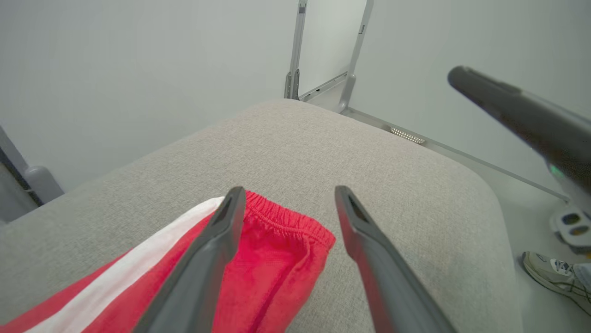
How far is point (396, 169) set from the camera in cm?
34.4

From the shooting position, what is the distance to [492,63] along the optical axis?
2.346ft

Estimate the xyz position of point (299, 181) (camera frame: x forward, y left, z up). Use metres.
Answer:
(0.292, -0.006, -0.006)

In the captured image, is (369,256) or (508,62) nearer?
(369,256)

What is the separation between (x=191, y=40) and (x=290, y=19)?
0.470m

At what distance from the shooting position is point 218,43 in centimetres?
66.0

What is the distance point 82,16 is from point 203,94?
1.073 ft

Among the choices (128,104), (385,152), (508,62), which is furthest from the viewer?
(508,62)

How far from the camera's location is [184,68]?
1.979 feet

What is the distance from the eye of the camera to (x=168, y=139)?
0.656 m

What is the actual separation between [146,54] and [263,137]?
1.284 feet

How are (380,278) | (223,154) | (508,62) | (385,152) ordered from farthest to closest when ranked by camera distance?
1. (508,62)
2. (385,152)
3. (223,154)
4. (380,278)

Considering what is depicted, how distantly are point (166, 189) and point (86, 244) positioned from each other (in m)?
0.086

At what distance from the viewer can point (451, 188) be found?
0.326 metres

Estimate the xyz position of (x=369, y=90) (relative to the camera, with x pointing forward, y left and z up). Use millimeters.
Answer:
(1005, -330, 389)

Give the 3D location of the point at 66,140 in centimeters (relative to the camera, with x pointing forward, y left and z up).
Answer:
(44.7, 47.3, 7.7)

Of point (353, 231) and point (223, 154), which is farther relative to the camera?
point (223, 154)

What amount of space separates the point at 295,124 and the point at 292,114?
0.045 metres

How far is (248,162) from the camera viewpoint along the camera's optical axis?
310 millimetres

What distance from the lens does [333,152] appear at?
1.165 ft

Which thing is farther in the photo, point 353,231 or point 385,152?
point 385,152

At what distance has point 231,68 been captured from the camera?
742 millimetres

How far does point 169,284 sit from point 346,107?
3.773 ft
